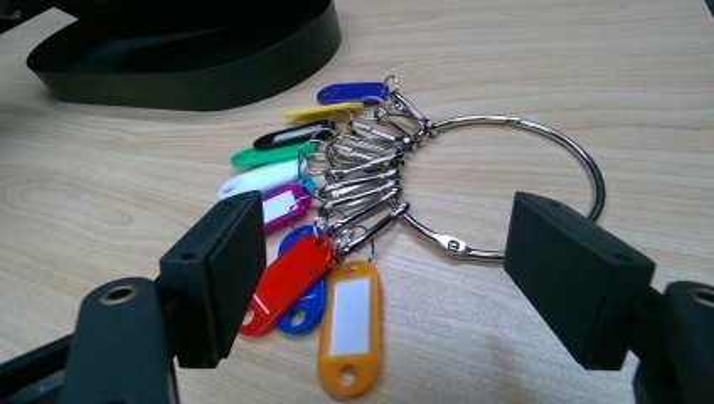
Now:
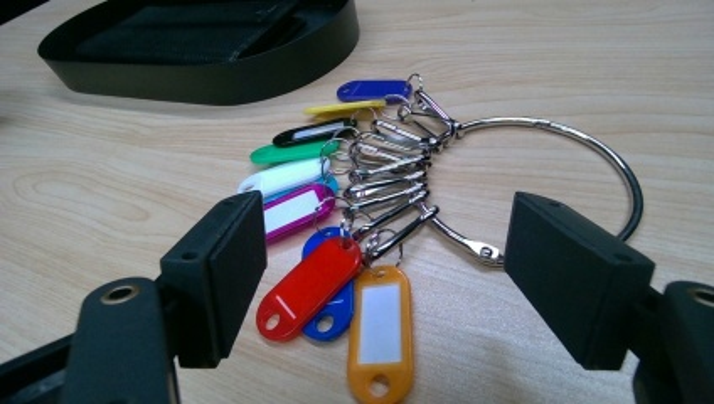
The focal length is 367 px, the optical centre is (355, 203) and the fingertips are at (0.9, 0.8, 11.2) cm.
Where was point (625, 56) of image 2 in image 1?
[595, 54]
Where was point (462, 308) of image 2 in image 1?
[429, 300]
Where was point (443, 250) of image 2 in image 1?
[414, 245]
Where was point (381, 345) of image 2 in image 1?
[350, 337]
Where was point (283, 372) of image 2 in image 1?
[257, 366]
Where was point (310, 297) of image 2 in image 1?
[284, 293]
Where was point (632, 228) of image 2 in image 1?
[594, 218]
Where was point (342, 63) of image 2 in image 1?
[323, 67]
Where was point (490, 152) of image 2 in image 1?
[462, 149]
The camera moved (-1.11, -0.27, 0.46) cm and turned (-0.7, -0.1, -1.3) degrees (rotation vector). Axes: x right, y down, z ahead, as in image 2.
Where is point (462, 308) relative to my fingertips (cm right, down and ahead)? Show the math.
Same point in image 1: (429, 300)
Lens distortion: small
With the camera's turn undone = (429, 300) rotated by (0.7, 0.1, 1.3) degrees = (427, 297)
Shift in x = 427 - 462 = -35 px
Pixels from centre = 427 - 355 = 72 px
Depth = (focal length * move right - pixels from centre * move ahead) / shift = (367 * (-1.11) - 72 * 0.46) / (-35) = (-407.37 - 33.12) / (-35) = -440.49 / (-35) = 12.6 cm
Right of the camera = (x - centre x) * depth / focal length = (462 - 355) * 12.6 / 367 = 3.7 cm
Down from the camera = (y - centre y) * depth / focal length = (308 - 203) * 12.6 / 367 = 3.6 cm
From the fingertips = (right, down, depth) - fingertips = (3.7, 3.6, 12.6) - (0.9, 0.8, 11.2) = (2.8, 2.8, 1.4) cm
Is that point where the fingertips would close? no
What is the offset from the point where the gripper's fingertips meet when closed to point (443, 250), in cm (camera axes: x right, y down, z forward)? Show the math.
Same point in image 1: (414, 245)
Lens distortion: small
With the camera's turn undone = (414, 245) rotated by (0.7, 0.1, 1.3) degrees = (414, 242)
Shift in x = 414 - 443 = -29 px
Pixels from centre = 414 - 355 = 59 px
Depth = (focal length * move right - pixels from centre * move ahead) / shift = (367 * (-1.11) - 59 * 0.46) / (-29) = (-407.37 - 27.14) / (-29) = -434.51 / (-29) = 15.0 cm
Right of the camera = (x - centre x) * depth / focal length = (443 - 355) * 15.0 / 367 = 3.6 cm
Down from the camera = (y - centre y) * depth / focal length = (250 - 203) * 15.0 / 367 = 1.9 cm
From the fingertips = (right, down, depth) - fingertips = (3.6, 1.9, 15.0) - (0.9, 0.8, 11.2) = (2.7, 1.1, 3.8) cm
Is that point where the fingertips would close? no
